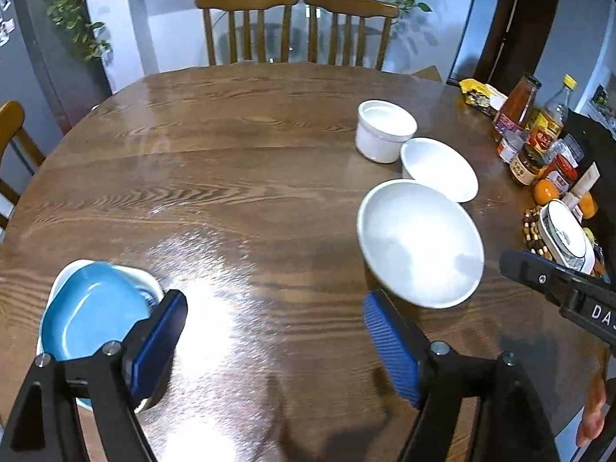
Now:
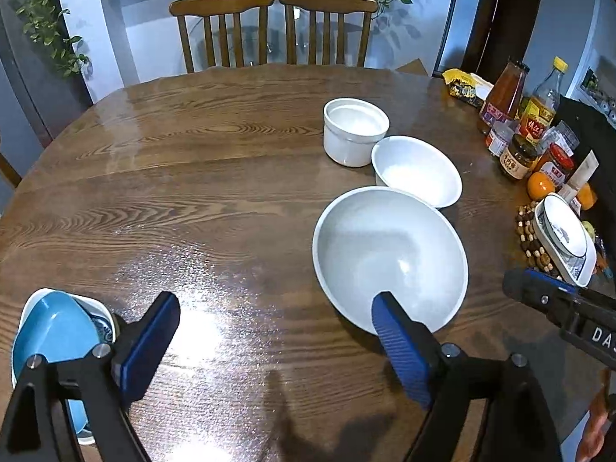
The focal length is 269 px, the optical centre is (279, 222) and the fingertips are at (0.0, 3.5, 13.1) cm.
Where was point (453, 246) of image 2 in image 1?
[472, 238]
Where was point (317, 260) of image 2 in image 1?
[363, 243]
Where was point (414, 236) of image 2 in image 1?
[440, 226]
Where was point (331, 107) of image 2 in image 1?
[365, 107]
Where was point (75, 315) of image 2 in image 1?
[116, 286]
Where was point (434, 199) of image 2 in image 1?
[454, 195]
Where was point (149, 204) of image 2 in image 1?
[189, 184]
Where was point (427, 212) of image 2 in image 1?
[451, 206]
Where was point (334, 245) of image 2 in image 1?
[371, 230]
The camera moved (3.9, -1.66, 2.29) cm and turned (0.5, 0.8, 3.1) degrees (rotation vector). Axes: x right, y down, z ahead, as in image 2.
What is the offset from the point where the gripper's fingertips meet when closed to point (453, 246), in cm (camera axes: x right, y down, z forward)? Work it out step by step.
Match in image 1: (472, 238)
Lens distortion: too large to triangulate
Depth: about 20.0 cm
Right of the camera: about 15.4 cm
Down from the camera: about 2.1 cm
From the fingertips = (right, down, depth) - fingertips = (15.4, 2.1, 20.0) - (0.0, 3.5, 13.1) = (15.4, -1.4, 6.9) cm
Between the fingers? no
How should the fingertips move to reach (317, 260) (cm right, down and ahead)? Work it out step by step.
Match in image 1: (363, 243)
Lens distortion: small
With the camera's turn undone = (363, 243) rotated by (-0.5, -0.8, -3.1) degrees = (360, 241)
Parallax in x = 360 - 317 = 43 px
Pixels from centre = 360 - 279 = 81 px
Depth = (focal length * move right - pixels from centre * move ahead) / parallax = (269 * 3.9 - 81 * 2.29) / 43 = (1049.1 - 185.49) / 43 = 863.61 / 43 = 20.1 cm
Right of the camera = (x - centre x) * depth / focal length = (317 - 279) * 20.1 / 269 = 2.8 cm
Down from the camera = (y - centre y) * depth / focal length = (260 - 222) * 20.1 / 269 = 2.8 cm
From the fingertips = (right, down, depth) - fingertips = (2.8, 2.8, 20.1) - (0.0, 3.5, 13.1) = (2.8, -0.7, 7.0) cm
Between the fingers? no
